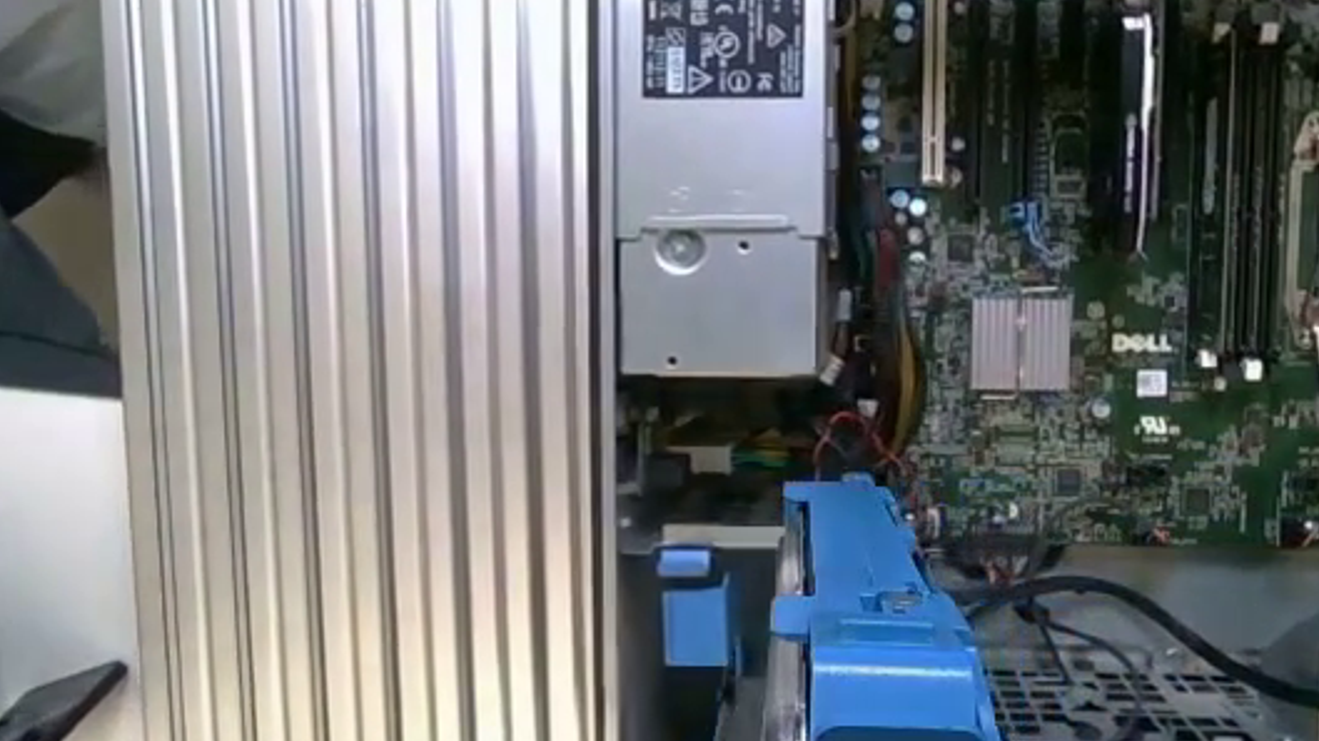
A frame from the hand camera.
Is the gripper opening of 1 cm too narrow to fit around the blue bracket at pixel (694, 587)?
yes
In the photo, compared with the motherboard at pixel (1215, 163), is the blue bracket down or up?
down
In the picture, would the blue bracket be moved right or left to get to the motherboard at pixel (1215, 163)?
right
